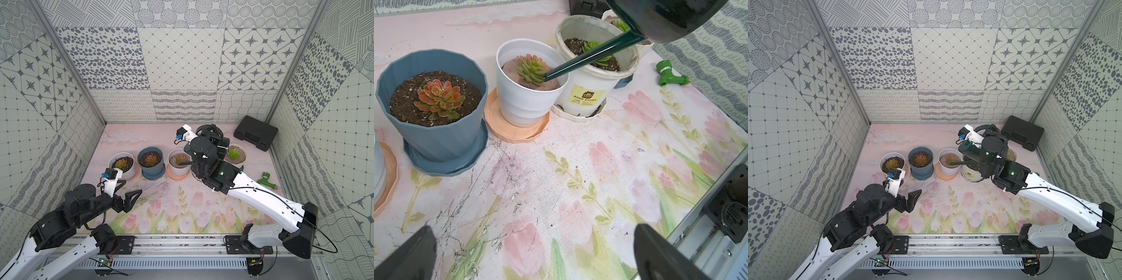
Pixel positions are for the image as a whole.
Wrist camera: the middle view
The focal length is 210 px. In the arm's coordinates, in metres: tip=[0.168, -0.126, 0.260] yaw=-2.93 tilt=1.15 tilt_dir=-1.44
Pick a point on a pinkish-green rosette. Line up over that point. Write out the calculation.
Pinkish-green rosette: pixel (531, 68)
Spot straight below the gripper: (501, 275)
Offset right in the image ≈ 0.018 m
Offset up in the image ≈ 0.263 m
Image right, in the arm's axes = (cos(yaw), sin(yaw)) = (cos(-2.93), sin(-2.93)) = (-0.978, -0.210)
Image up, in the arm's axes = (-sin(yaw), cos(yaw)) = (0.210, -0.978)
Move = offset right * image right + offset up * image up = 0.018 * (-0.978, -0.210) + 0.263 * (0.210, -0.978) = (0.038, -0.261) m
Goal = tip + move = (0.168, -0.126) + (0.038, -0.261) = (0.206, -0.387) m
Distance to move = sqrt(0.038^2 + (-0.261)^2) = 0.264 m
Lined up already (within 0.02 m)? 0.264 >= 0.02, so no
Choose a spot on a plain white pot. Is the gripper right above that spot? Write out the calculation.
Plain white pot: pixel (521, 105)
Spot straight below the gripper: (501, 275)
Offset right in the image ≈ 0.006 m
Offset up in the image ≈ 0.214 m
Image right, in the arm's axes = (cos(yaw), sin(yaw)) = (cos(-2.93), sin(-2.93)) = (-0.978, -0.210)
Image up, in the arm's axes = (-sin(yaw), cos(yaw)) = (0.210, -0.978)
Move = offset right * image right + offset up * image up = 0.006 * (-0.978, -0.210) + 0.214 * (0.210, -0.978) = (0.039, -0.211) m
Goal = tip + move = (0.168, -0.126) + (0.039, -0.211) = (0.207, -0.337) m
Distance to move = sqrt(0.039^2 + (-0.211)^2) = 0.215 m
Lined up (within 0.02 m)? 0.215 >= 0.02, so no
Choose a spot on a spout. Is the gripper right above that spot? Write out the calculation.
Spout: pixel (592, 59)
Spot straight below the gripper: (501, 275)
Offset right in the image ≈ 0.108 m
Offset up in the image ≈ 0.253 m
Image right, in the arm's axes = (cos(yaw), sin(yaw)) = (cos(-2.93), sin(-2.93)) = (-0.978, -0.210)
Image up, in the arm's axes = (-sin(yaw), cos(yaw)) = (0.210, -0.978)
Move = offset right * image right + offset up * image up = 0.108 * (-0.978, -0.210) + 0.253 * (0.210, -0.978) = (-0.052, -0.270) m
Goal = tip + move = (0.168, -0.126) + (-0.052, -0.270) = (0.116, -0.396) m
Distance to move = sqrt((-0.052)^2 + (-0.270)^2) = 0.275 m
Lined up (within 0.02 m)? 0.275 >= 0.02, so no
